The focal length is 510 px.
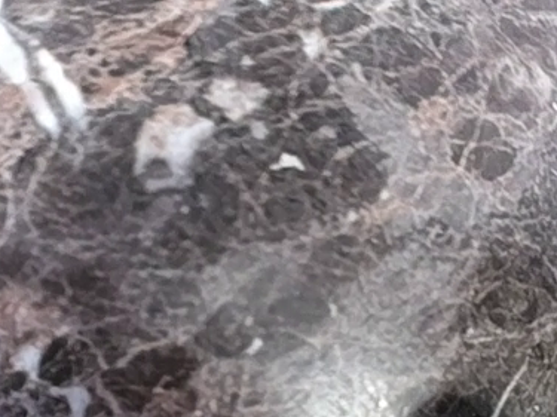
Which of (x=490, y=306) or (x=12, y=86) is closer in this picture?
(x=12, y=86)

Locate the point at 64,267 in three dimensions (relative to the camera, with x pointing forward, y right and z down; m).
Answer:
(0.084, -0.038, 0.010)

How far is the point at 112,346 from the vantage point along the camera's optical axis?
0.283 ft

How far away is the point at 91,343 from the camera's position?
8.5 centimetres

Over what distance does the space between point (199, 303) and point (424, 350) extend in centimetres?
5.0

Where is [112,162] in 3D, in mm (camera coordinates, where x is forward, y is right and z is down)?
(88, -30, -9)

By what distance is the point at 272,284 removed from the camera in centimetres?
9.5

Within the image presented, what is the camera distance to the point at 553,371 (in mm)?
117

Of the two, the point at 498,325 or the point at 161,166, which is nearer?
the point at 161,166

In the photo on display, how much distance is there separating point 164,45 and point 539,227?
0.316 feet

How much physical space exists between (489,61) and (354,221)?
2.13 inches

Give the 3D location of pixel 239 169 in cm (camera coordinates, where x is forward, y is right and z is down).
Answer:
(9.5, -0.7, -0.7)

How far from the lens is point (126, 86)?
0.089 metres

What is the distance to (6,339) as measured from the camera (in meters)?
0.081

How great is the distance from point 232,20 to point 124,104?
0.027 metres

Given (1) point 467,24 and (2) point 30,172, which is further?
(1) point 467,24

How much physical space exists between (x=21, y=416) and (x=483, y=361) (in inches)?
3.96

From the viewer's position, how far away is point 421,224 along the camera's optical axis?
10.6 centimetres

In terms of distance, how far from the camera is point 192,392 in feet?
0.295

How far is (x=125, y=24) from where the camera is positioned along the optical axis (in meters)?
0.089
